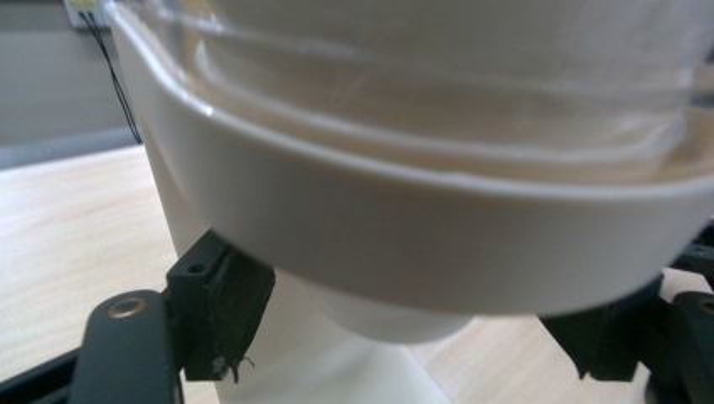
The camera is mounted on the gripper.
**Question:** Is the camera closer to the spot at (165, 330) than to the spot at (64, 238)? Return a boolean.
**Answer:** True

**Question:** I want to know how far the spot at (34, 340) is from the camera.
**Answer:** 223 millimetres

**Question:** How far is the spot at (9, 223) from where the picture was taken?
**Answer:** 314 millimetres

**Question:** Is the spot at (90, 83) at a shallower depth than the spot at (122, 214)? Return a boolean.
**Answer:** False

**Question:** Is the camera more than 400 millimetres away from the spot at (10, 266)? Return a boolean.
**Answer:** False

